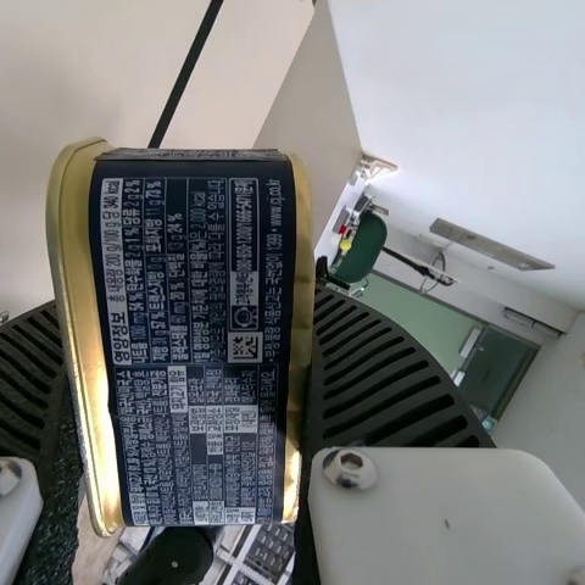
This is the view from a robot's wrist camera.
Q1. Grasp planning: width of the can? Round it. Reply in plain English.
A1. Around 0.05 m across.

Q2. What's the end-to-end length of the can? Round it. Reply in plain English.
A2. Best guess, 0.08 m.

